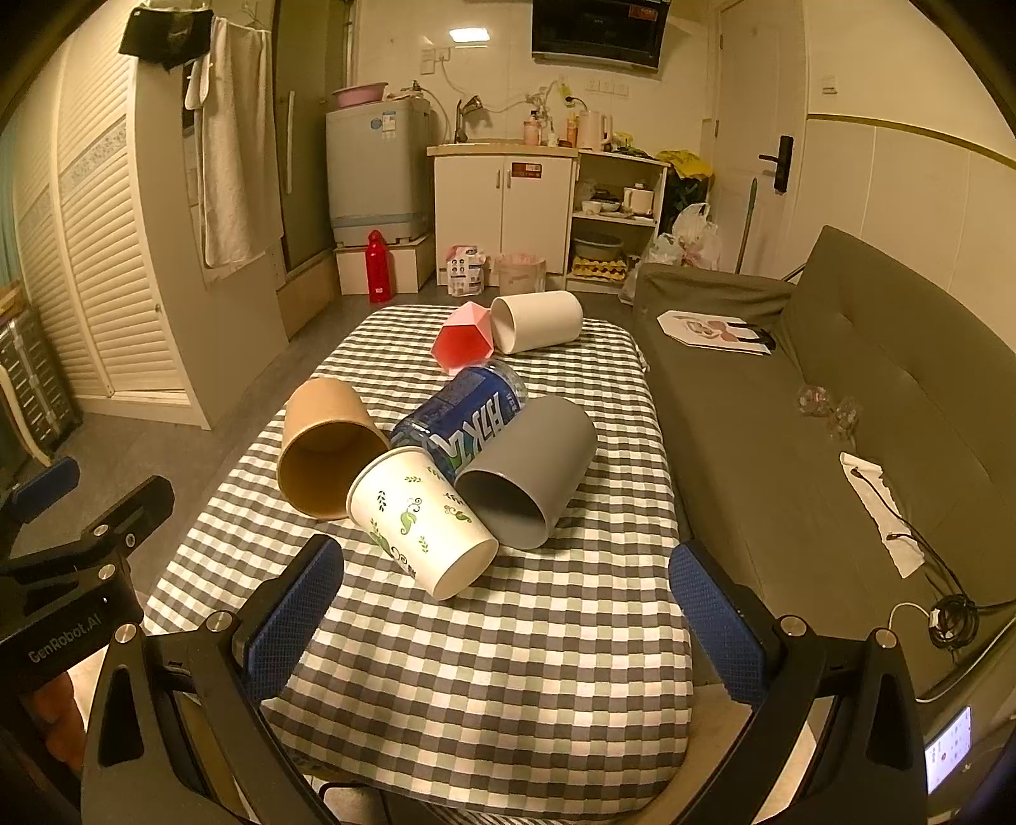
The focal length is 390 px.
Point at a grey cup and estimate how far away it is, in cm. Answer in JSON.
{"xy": [531, 462], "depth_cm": 24.4}
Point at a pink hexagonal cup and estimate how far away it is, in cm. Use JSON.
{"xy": [463, 342], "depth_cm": 42.9}
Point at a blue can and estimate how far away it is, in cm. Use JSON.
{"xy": [453, 425], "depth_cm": 27.5}
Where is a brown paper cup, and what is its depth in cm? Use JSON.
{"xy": [319, 419], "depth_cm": 23.9}
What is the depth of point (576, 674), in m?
0.196
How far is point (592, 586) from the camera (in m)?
0.243
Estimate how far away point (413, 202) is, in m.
1.731
